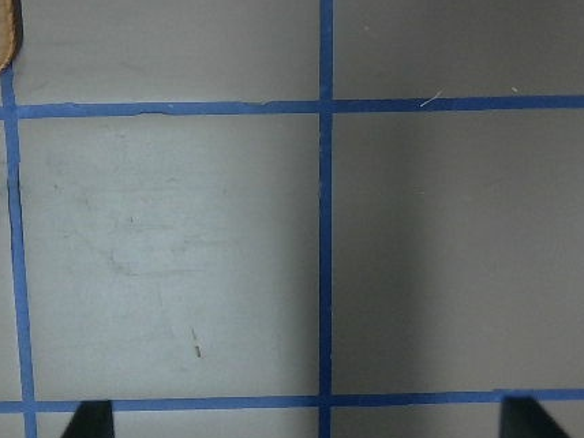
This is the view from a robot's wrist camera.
1. Tell me the distance from the viewpoint to point (x=47, y=178).
Options: 15.4 cm | 47.7 cm | 27.1 cm
47.7 cm
2. what is distance between point (x=179, y=437) and point (x=145, y=244)
Options: 3.8 cm | 7.9 cm | 16.4 cm
16.4 cm
3. depth of point (x=373, y=434)
Options: 53.7 cm | 111.0 cm | 159.7 cm | 77.2 cm
53.7 cm
4. What is the depth value of point (x=326, y=326)?
Options: 172.3 cm | 51.6 cm | 94.3 cm | 315.1 cm
51.6 cm
5. Point (x=145, y=244) — depth?
Options: 90.6 cm | 49.3 cm
49.3 cm
6. From this vantage point, how far off is point (x=530, y=229)?
Options: 29.1 cm | 51.1 cm
51.1 cm
7. For this image, determine the depth of point (x=179, y=437).
Options: 52.6 cm | 93.4 cm
52.6 cm
8. Estimate the camera's range to point (x=269, y=209).
Options: 49.4 cm | 107.7 cm
49.4 cm
